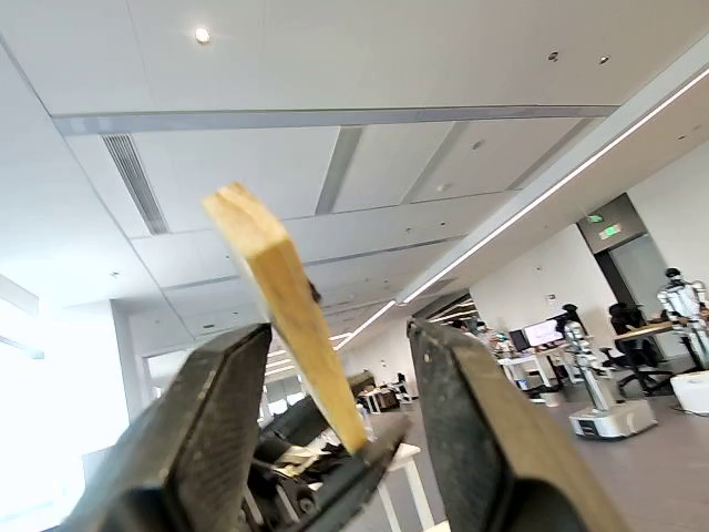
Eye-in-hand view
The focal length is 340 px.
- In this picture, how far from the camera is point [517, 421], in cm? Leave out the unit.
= 6.2
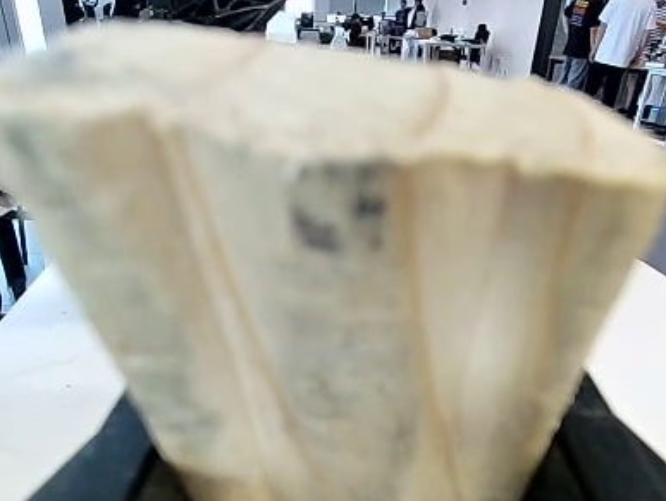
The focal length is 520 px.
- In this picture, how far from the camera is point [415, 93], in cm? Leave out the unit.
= 5.3
